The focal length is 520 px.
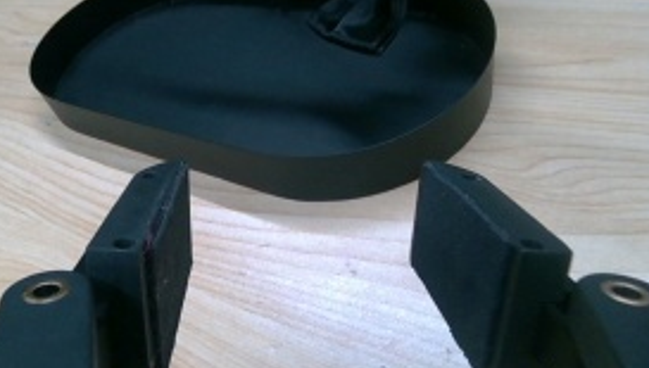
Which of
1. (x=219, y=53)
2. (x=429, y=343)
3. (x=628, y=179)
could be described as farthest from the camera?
(x=219, y=53)

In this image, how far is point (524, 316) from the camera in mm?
78

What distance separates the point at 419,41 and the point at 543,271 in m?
0.24

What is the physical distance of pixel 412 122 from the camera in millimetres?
254

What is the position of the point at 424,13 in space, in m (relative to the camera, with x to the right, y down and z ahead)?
(0.056, -0.099, 0.306)

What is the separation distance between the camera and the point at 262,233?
0.23 meters

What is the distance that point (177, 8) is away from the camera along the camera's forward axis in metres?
0.38

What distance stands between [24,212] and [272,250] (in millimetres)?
151

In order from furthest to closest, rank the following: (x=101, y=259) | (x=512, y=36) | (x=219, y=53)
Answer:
1. (x=219, y=53)
2. (x=512, y=36)
3. (x=101, y=259)

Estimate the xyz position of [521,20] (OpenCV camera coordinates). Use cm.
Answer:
(10.6, -8.9, 29.4)

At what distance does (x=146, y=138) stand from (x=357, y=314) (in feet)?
0.47

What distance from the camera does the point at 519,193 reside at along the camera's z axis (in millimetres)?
220

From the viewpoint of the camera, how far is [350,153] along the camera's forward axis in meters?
0.21

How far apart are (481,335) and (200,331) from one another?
0.14 metres

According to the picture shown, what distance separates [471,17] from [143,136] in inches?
7.06

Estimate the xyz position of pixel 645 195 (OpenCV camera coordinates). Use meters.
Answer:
(0.120, 0.004, 0.210)

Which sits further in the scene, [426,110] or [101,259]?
[426,110]

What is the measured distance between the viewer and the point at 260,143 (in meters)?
0.27

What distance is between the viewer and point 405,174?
22.7 centimetres

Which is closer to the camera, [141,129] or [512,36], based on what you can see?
[141,129]

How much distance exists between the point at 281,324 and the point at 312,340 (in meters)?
0.01

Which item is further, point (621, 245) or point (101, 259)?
point (621, 245)

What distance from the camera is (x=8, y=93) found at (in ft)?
1.18
